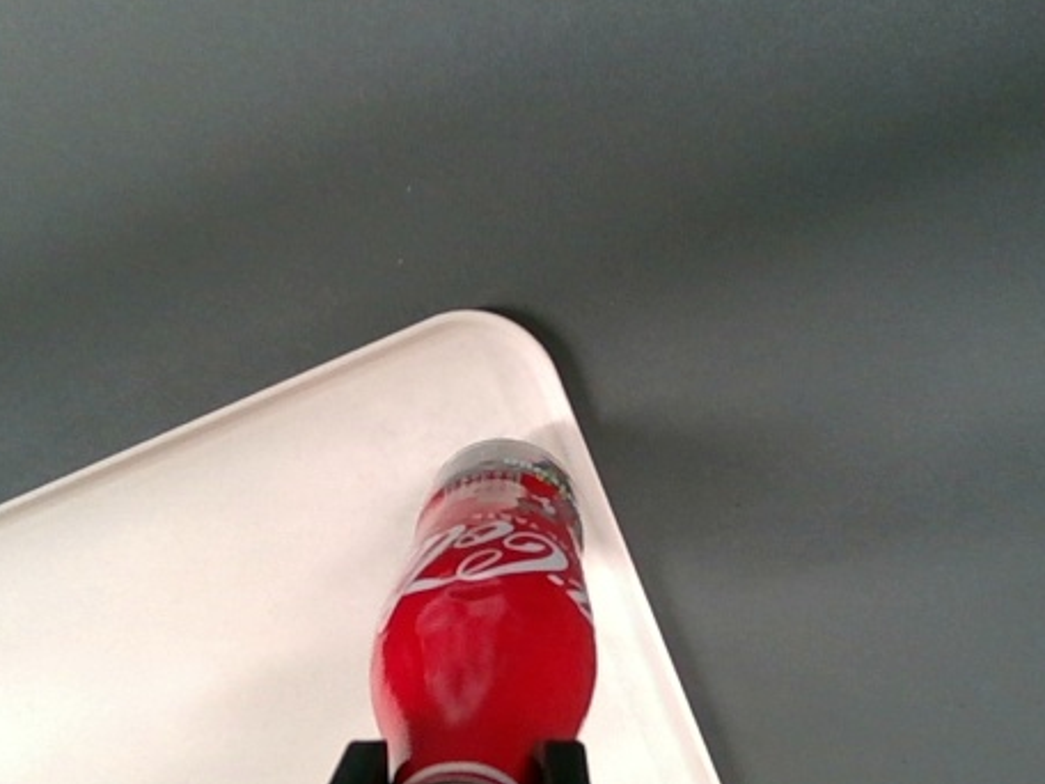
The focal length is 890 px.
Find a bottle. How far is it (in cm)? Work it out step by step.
Position in the image: (484, 647)
Edges: (375, 717), (579, 721)
Span in pixels = sqrt((579 - 375)^2 + (721 - 717)^2) = 204 px
True span ≈ 3.9 cm
Distance = focal length * true span / span in pixels = 890 * 3.9 / 204 = 17.0 cm
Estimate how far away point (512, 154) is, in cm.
30.8
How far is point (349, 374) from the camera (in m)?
0.33
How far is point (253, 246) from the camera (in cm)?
32.3
